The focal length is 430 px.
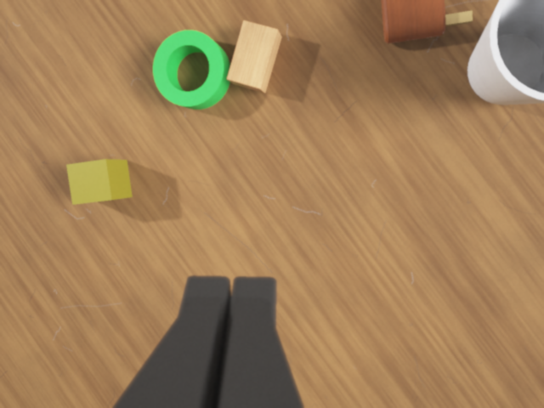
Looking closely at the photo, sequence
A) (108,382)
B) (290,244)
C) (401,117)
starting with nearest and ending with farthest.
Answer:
(401,117)
(290,244)
(108,382)

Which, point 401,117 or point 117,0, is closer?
point 401,117

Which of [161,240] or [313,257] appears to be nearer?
[313,257]

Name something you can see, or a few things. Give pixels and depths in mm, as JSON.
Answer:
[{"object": "charger", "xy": [418, 19], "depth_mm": 270}, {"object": "cup", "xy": [514, 53], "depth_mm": 273}, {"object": "block", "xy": [254, 56], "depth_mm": 290}]

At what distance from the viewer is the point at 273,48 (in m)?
0.291

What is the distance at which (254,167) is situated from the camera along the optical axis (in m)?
0.315

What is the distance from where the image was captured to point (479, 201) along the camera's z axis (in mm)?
289

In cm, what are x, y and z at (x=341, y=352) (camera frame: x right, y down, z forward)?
(5.1, 10.9, 31.5)

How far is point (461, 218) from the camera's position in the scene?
0.292m

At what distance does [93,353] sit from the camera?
1.157 feet

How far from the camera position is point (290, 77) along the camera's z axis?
305 mm

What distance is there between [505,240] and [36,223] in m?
0.356

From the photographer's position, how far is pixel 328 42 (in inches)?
11.72

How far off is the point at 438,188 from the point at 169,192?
0.196m

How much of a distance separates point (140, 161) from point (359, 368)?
226 mm

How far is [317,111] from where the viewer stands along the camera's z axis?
303 mm

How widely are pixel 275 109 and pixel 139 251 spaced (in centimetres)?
15.3

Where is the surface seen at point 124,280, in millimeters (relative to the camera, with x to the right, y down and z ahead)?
(-118, 62, 342)
